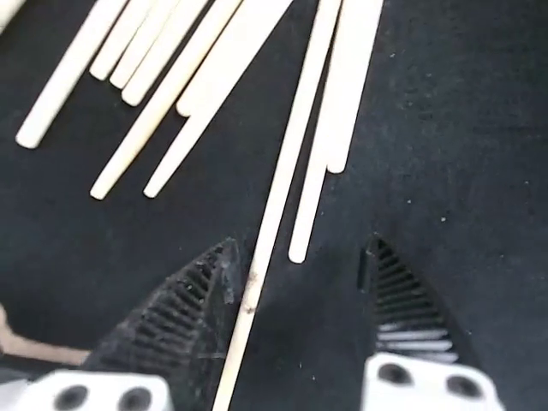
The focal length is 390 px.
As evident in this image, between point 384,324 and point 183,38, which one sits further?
point 183,38

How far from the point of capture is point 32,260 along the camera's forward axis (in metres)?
0.129

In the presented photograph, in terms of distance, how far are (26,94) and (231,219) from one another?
7.2 cm

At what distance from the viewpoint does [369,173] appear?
13.2 cm

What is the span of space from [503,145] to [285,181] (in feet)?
0.249

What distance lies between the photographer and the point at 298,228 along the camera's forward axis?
13.4cm

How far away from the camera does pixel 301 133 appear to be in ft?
0.411

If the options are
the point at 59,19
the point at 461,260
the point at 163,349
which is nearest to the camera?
the point at 163,349

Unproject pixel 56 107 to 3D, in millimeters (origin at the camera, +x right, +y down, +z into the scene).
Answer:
(-63, -27, 116)

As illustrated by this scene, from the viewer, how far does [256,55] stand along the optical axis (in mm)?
118

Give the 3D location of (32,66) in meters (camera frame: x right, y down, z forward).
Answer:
(-0.068, -0.038, 0.112)

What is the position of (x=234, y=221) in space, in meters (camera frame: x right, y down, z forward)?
(-0.012, 0.007, 0.132)

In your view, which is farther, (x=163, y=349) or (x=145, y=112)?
(x=145, y=112)

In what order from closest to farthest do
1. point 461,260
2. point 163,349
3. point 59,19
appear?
point 163,349
point 59,19
point 461,260

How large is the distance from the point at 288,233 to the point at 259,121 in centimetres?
4.0

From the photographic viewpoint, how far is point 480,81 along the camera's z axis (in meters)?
0.126

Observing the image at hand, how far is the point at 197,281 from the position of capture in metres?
0.106

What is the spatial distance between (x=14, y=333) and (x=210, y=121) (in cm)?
10.1

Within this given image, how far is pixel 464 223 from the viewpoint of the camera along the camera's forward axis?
140 mm

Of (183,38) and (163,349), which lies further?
(183,38)

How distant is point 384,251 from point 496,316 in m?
0.071

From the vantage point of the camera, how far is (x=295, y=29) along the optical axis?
0.382 ft

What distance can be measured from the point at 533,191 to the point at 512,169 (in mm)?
12
